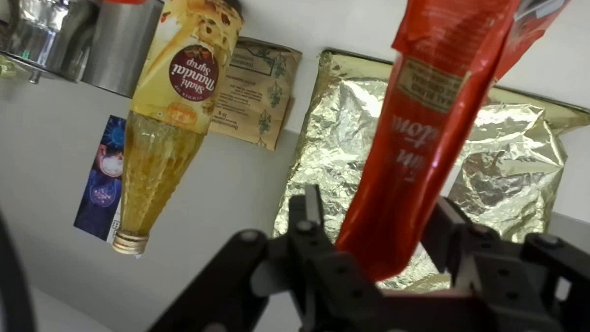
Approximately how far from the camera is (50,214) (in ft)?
1.903

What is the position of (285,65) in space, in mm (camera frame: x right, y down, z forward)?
(-12, -132, 479)

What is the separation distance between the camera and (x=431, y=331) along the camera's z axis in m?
0.083

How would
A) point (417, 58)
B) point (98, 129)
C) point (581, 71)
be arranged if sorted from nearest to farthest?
1. point (417, 58)
2. point (581, 71)
3. point (98, 129)

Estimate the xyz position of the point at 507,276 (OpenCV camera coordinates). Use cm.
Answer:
(5.5, 2.9, 9.3)

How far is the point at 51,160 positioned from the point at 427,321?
64.5 cm

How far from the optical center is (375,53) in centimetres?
38.3

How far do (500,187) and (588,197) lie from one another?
0.121 m

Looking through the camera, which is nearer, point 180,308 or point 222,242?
point 180,308

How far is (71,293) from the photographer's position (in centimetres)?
57.0

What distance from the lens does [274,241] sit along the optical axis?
0.126 metres

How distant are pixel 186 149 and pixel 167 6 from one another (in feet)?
0.475

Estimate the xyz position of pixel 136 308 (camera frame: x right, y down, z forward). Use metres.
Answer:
(-0.235, 0.210, 0.537)

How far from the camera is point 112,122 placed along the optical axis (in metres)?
0.533

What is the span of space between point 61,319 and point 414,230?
58.8cm

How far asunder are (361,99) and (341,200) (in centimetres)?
11.6

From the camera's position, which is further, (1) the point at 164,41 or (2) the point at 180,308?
(1) the point at 164,41

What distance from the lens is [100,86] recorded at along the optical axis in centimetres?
46.8

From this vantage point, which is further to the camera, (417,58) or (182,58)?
(182,58)

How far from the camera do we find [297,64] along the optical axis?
481mm

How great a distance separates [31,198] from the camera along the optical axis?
1.944ft

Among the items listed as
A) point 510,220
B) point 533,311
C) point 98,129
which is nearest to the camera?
point 533,311

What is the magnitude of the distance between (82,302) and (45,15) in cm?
41.4
